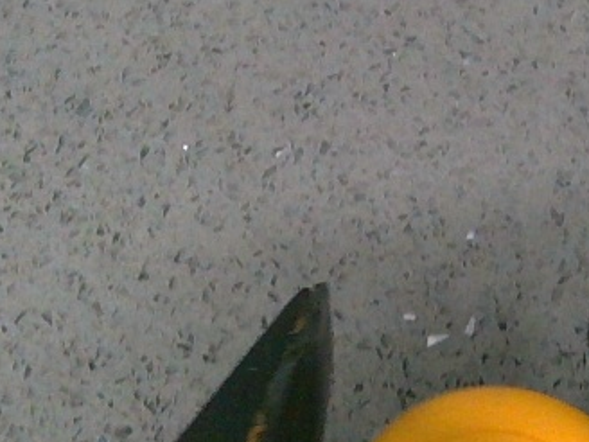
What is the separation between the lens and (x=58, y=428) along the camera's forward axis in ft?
0.55

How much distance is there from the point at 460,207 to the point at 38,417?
0.11 m

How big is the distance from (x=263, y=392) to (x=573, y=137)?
130mm

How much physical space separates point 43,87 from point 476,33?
0.12m

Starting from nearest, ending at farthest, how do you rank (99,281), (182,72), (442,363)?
(442,363) < (99,281) < (182,72)

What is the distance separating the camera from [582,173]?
0.17 m

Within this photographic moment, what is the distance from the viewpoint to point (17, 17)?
21.9cm

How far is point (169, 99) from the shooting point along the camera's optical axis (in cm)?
19.9

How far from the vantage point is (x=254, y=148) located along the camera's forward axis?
0.622 feet

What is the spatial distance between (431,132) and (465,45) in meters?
0.03

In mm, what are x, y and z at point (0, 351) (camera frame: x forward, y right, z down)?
(177, -67, 29)

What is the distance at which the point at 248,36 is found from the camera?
20.4 centimetres

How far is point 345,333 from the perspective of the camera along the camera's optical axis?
16.7cm

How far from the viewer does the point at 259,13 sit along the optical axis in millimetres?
207

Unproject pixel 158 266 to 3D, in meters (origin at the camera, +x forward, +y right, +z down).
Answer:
(0.180, -0.032, 0.011)

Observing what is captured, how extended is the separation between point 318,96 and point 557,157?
6.5 centimetres

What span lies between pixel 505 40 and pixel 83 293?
0.420ft

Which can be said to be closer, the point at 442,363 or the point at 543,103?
the point at 442,363

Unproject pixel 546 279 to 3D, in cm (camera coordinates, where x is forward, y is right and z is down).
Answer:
(16.4, 5.9, 1.4)

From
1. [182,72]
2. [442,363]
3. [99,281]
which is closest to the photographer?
[442,363]

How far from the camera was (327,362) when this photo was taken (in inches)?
3.82

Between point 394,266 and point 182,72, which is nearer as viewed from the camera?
point 394,266
